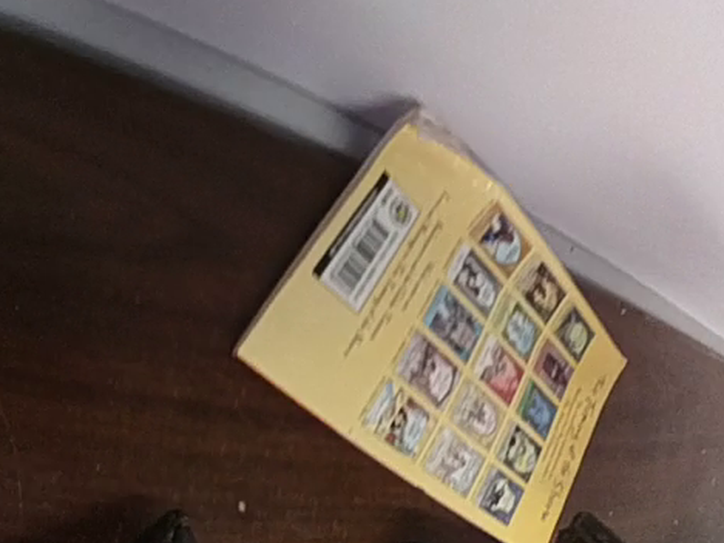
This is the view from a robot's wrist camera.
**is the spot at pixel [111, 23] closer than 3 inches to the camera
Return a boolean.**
False

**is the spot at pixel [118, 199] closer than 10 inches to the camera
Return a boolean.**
True

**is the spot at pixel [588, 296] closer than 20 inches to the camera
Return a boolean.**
True

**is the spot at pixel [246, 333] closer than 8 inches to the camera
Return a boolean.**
True

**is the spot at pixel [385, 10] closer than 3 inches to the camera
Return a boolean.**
False

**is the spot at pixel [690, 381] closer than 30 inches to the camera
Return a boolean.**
True

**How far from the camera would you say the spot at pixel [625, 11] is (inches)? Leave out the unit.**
5.6

